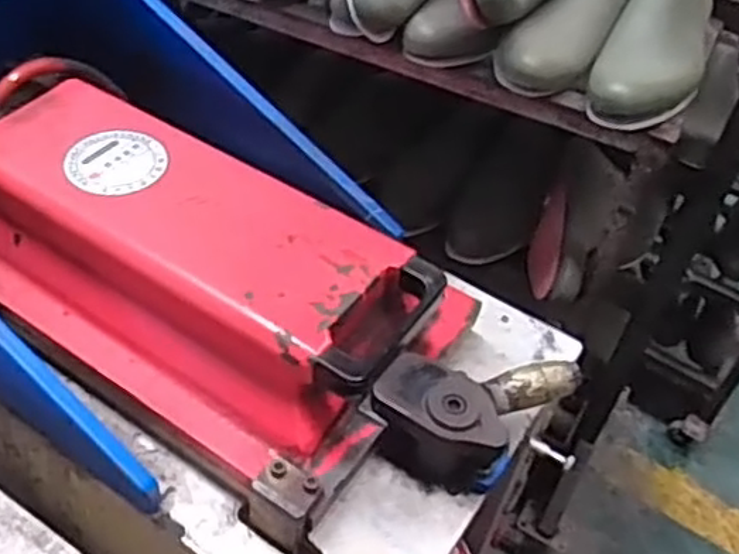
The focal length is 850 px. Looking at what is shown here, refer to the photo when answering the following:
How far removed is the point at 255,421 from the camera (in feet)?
2.296

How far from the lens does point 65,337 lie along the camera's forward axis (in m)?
0.757

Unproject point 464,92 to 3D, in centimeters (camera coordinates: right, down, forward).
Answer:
(9.3, -18.6, 85.7)

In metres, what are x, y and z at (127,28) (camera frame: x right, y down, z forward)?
(-0.276, -0.283, 0.937)

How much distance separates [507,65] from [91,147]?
403mm

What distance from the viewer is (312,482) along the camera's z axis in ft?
2.189

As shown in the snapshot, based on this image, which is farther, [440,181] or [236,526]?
[440,181]

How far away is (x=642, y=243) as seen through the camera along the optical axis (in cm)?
142.8

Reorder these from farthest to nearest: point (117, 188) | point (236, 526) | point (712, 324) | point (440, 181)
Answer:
point (712, 324)
point (440, 181)
point (117, 188)
point (236, 526)

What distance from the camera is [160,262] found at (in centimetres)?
71.2

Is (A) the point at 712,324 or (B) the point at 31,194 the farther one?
(A) the point at 712,324

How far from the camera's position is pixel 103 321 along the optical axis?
751 millimetres

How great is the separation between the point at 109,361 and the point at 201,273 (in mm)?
125

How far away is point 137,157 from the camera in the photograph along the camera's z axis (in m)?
0.790

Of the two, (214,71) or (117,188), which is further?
(214,71)

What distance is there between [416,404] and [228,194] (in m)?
0.251

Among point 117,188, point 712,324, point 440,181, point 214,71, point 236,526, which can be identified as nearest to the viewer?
point 236,526

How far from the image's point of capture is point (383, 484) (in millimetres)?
742

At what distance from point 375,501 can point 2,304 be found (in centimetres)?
38.4

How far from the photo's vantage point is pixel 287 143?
915mm

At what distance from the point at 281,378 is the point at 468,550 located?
45.8 centimetres

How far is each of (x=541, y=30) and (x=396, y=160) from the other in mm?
317

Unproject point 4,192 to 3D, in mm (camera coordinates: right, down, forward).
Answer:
(-335, -77, 754)
